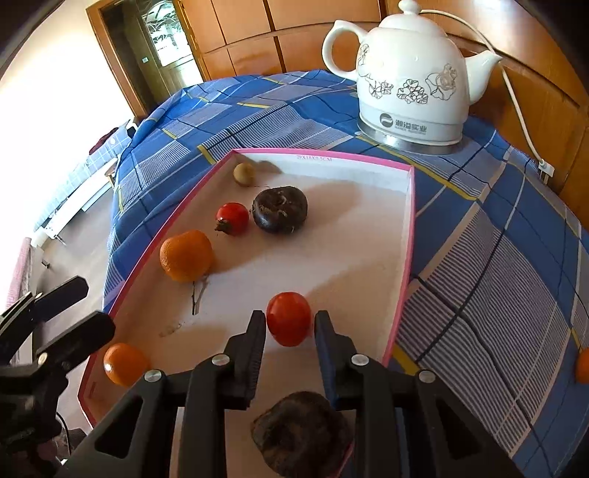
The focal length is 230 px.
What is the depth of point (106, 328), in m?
0.086
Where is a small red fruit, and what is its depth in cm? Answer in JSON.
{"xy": [232, 217], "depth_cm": 17.4}
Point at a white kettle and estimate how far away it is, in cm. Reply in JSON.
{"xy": [408, 81], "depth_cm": 15.1}
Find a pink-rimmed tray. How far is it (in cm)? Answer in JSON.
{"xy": [406, 235], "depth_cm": 13.2}
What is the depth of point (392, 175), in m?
0.171
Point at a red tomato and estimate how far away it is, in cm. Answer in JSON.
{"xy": [289, 318], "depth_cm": 11.8}
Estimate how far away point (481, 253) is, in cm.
13.1
